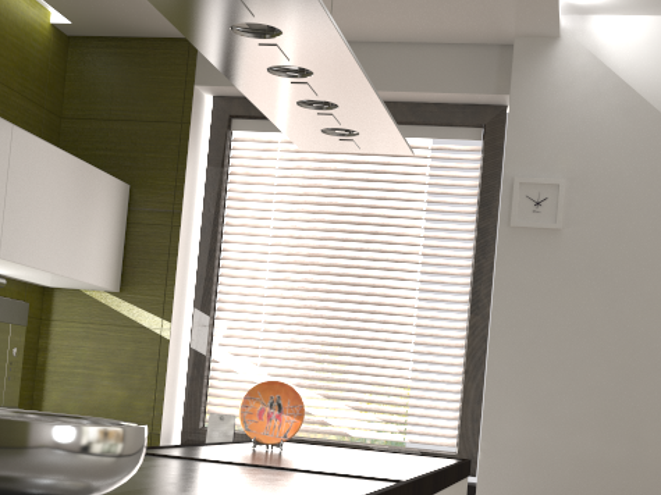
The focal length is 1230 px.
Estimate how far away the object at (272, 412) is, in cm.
342.2
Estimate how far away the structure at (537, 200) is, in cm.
444.6
